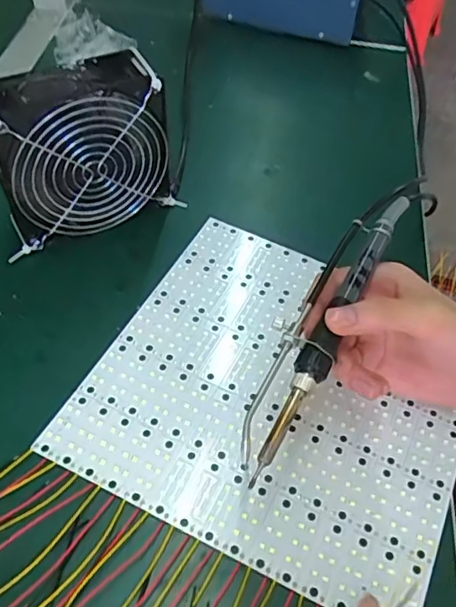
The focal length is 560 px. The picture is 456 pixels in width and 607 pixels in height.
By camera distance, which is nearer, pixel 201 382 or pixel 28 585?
pixel 28 585

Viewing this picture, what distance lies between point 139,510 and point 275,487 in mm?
80

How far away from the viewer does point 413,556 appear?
0.312 meters

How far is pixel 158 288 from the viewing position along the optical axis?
420mm

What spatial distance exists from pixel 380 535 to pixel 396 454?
5.2 centimetres

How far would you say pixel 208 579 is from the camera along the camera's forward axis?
0.301 meters

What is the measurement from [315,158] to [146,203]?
17.5 centimetres

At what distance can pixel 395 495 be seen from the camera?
33.3cm

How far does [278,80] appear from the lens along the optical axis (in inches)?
22.96

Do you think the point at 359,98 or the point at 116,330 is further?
the point at 359,98

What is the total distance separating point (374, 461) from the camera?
345mm

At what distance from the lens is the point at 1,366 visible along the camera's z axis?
376mm

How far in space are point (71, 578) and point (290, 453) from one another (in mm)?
141

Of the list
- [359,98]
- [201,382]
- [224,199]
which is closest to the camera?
[201,382]

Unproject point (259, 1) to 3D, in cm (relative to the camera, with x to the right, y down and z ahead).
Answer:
(3.7, -34.0, 63.2)

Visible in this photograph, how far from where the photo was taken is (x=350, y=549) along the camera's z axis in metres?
0.312

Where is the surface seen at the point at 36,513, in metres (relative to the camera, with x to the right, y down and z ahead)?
(-0.107, 0.118, 0.317)

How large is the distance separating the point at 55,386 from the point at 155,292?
9.9cm

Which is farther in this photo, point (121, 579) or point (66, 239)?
point (66, 239)

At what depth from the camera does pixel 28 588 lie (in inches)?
11.48

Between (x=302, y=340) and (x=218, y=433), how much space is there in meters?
0.088

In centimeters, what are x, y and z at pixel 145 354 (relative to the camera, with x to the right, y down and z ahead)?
(-5.6, 3.5, 38.4)

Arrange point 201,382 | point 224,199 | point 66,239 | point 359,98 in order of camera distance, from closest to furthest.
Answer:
point 201,382 < point 66,239 < point 224,199 < point 359,98
